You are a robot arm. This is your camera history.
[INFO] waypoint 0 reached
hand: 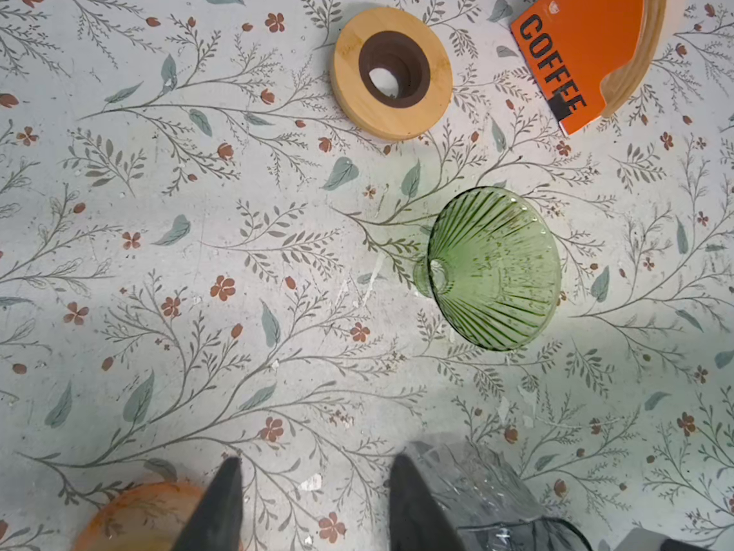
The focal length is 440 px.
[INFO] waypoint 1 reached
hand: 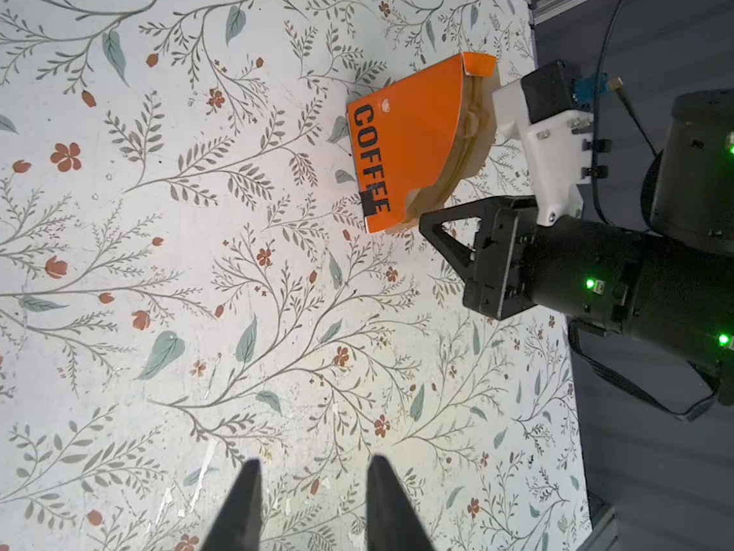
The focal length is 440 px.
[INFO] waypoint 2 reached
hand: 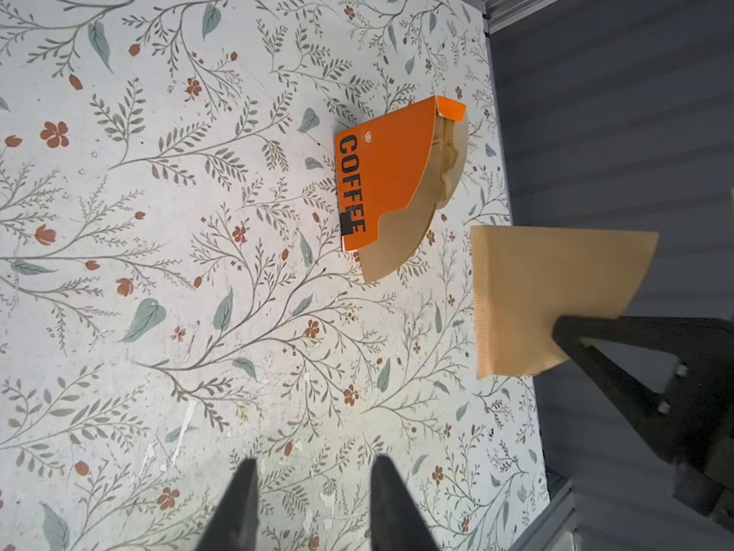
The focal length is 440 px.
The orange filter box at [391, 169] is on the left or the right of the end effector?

right

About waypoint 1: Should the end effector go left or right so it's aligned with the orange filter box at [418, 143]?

right

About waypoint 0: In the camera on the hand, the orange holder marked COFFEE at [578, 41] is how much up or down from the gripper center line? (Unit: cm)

up: 6.0 cm

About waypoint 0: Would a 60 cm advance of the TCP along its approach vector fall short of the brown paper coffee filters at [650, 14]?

no

